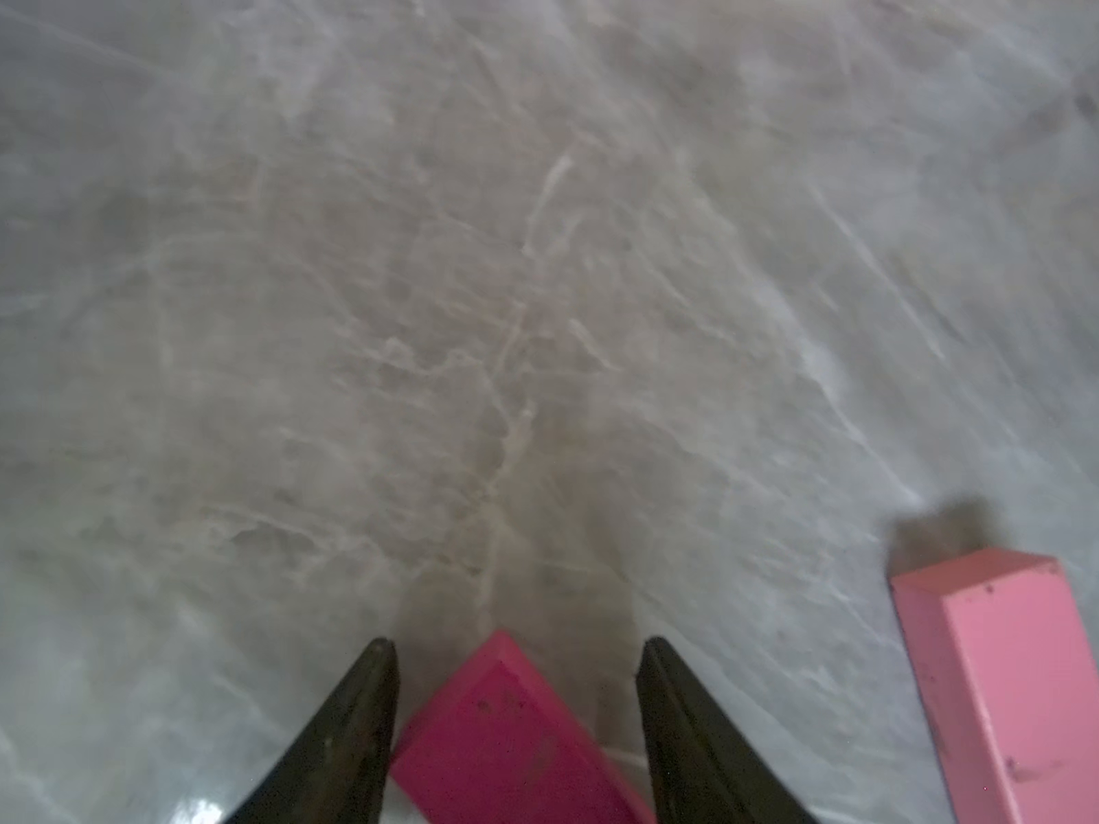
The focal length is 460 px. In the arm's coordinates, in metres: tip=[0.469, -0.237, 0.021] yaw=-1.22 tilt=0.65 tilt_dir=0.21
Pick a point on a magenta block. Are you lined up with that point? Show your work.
Magenta block: at (498, 741)
Going straight down, the gripper lands at: (518, 668)
Offset right in the picture: about -0.004 m
Offset up in the picture: about -0.009 m
Picture right, in the arm's axes = (cos(yaw), sin(yaw)) = (cos(-1.22), sin(-1.22)) = (0.344, -0.939)
Picture up, in the arm's axes = (-sin(yaw), cos(yaw)) = (0.939, 0.344)
Move = offset right * picture right + offset up * picture up = -0.004 * (0.344, -0.939) + (-0.009) * (0.939, 0.344) = (-0.010, 0.001) m
Goal = tip + move = (0.469, -0.237) + (-0.010, 0.001) = (0.459, -0.236) m
Distance to move = sqrt((-0.010)^2 + 0.001^2) = 0.010 m
Lined up (within 0.02 m)? 0.010 < 0.02, so yes
